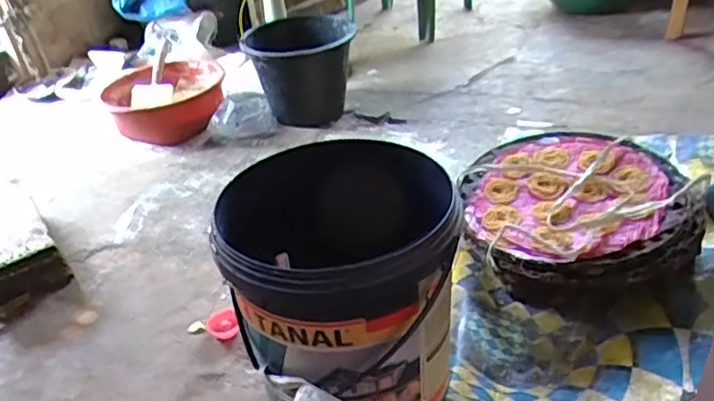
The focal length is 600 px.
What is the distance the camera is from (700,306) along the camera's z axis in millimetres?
1018

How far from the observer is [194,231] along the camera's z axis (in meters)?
1.36

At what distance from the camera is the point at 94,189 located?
59.98 inches

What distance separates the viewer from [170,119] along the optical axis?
162.9 centimetres

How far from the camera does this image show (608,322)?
1.01m

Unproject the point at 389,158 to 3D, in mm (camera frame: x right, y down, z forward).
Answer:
(47, -59, 861)

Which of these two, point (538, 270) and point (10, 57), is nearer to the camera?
point (538, 270)

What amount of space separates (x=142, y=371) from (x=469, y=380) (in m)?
0.55

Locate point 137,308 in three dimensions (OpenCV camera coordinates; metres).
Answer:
(-0.426, 0.209, 1.175)

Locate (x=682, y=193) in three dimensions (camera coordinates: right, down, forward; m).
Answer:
(0.582, -0.013, 1.080)

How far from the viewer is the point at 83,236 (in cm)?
146.1

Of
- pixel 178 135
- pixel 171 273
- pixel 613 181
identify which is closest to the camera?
pixel 613 181

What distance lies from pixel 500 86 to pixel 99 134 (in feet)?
3.92

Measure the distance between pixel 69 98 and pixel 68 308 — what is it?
1.16 m

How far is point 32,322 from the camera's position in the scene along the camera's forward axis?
117.0 centimetres

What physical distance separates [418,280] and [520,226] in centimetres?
46.9

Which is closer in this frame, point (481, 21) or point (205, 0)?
point (481, 21)

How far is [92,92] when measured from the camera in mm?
2131

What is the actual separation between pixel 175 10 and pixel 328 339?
69.63 inches

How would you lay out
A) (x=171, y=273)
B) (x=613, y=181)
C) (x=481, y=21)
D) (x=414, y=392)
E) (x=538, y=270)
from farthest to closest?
(x=481, y=21) → (x=171, y=273) → (x=613, y=181) → (x=538, y=270) → (x=414, y=392)

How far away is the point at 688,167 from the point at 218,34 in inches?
64.77

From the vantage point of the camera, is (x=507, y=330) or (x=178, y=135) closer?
(x=507, y=330)

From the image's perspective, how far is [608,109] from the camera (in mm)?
1680
